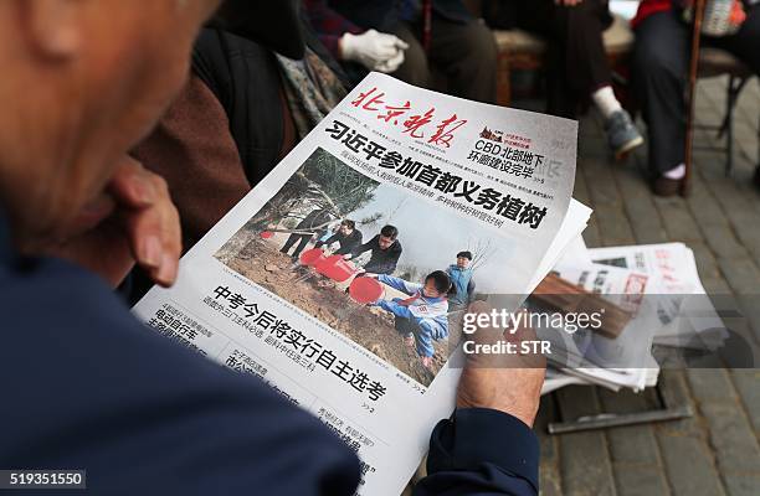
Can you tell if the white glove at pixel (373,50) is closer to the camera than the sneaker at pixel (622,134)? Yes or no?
Yes.
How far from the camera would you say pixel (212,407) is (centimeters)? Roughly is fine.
It's roughly 116 centimeters from the lens.
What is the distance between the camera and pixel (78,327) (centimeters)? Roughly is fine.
114 centimeters or so.
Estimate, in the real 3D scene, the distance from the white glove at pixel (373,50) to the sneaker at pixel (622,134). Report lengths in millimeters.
About 937 millimeters.
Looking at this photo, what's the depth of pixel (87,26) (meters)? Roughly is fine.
Roughly 1.11 meters.
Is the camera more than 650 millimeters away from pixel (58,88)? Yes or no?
Yes.
